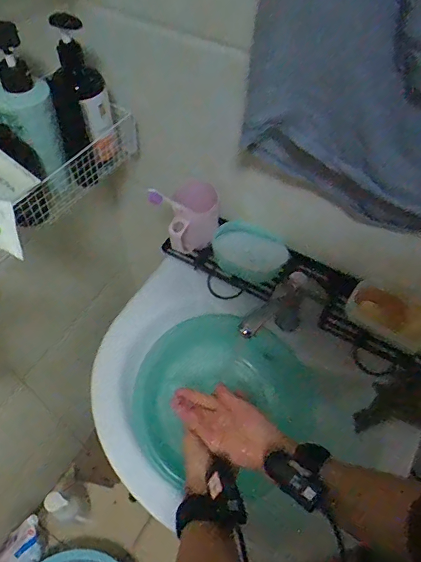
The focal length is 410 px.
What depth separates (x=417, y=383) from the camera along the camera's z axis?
0.726 metres

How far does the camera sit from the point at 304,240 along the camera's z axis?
731 mm

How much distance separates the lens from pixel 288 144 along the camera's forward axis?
1.674 feet

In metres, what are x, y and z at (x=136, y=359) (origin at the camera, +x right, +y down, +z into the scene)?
(-0.131, 0.139, 0.722)

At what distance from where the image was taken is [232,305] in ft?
2.553

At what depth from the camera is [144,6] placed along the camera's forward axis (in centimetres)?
54.6

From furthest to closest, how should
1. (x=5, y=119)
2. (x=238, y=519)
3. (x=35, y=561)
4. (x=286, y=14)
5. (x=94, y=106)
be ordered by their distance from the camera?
(x=35, y=561)
(x=94, y=106)
(x=5, y=119)
(x=238, y=519)
(x=286, y=14)

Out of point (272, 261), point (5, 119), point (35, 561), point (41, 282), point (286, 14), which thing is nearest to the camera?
point (286, 14)

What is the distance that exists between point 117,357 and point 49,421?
49.9 centimetres

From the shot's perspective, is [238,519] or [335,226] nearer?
[238,519]

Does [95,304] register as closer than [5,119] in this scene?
No

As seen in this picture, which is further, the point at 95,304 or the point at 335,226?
the point at 95,304

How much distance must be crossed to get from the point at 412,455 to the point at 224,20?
748mm

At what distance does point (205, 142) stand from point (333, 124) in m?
0.286

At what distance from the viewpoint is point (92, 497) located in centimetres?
127.7

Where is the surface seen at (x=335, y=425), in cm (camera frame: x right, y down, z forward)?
(22.7, 26.3, 74.1)

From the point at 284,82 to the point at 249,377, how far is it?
0.515 m

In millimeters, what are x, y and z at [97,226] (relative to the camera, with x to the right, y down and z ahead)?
(-256, -123, 924)

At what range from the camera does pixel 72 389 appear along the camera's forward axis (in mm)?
1076

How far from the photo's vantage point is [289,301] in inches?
26.88

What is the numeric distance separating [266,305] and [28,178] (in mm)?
413

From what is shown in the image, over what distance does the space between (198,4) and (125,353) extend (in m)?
0.530

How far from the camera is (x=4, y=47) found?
466mm
